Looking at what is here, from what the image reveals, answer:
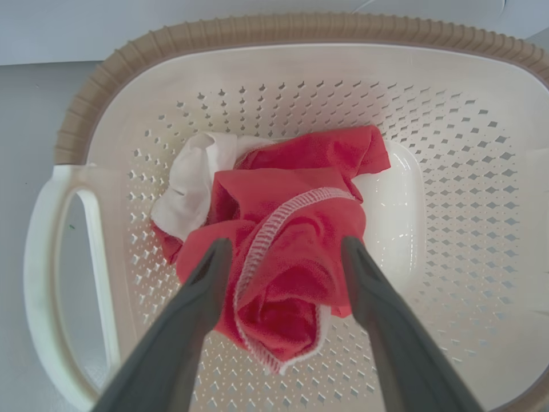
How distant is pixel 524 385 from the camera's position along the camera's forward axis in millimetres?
163

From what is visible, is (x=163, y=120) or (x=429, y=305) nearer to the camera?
(x=163, y=120)

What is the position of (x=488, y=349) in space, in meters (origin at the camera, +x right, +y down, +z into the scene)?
(0.153, 0.103, 0.190)

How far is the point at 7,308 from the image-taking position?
26.5 cm

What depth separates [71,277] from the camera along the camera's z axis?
270 mm

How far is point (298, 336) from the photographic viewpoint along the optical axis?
0.11m

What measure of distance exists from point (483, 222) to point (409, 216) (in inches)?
2.72

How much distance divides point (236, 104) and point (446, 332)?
0.24 metres

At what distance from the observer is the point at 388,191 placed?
263 millimetres

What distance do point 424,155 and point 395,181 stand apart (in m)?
0.04

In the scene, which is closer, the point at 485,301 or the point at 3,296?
the point at 485,301

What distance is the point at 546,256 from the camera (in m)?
0.16

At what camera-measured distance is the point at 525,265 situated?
176mm

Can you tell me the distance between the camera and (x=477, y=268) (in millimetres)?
208

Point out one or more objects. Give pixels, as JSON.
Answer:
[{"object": "red garment", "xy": [292, 229]}]

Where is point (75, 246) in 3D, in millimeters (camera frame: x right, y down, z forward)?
(-187, 39, 267)

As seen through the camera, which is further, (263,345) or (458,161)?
(458,161)

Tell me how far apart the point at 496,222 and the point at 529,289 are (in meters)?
0.05
